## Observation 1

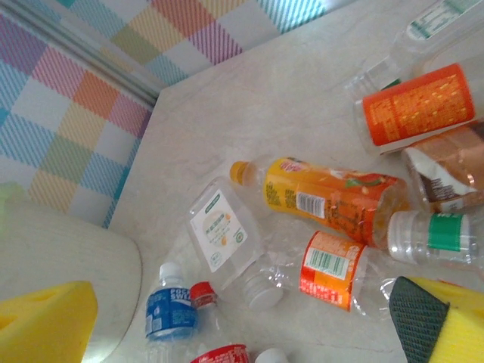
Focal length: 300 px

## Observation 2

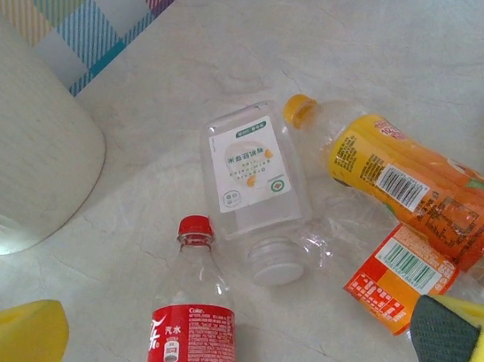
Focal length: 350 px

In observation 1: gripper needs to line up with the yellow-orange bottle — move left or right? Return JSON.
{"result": "right"}
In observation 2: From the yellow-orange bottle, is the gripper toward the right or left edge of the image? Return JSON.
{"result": "left"}
